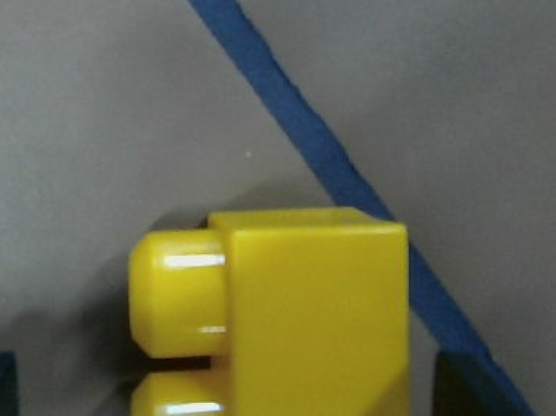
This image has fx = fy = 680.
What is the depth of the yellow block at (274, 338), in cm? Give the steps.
Actual size: about 5.7 cm
Opposite edges: (136, 338), (406, 338)
Size in the image = 406 - 136 = 270 px
Depth = focal length * actual size / size in the image = 680 * 5.7 / 270 = 14.4 cm
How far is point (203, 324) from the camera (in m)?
0.142
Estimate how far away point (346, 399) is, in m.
0.141
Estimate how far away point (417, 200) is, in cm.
17.7
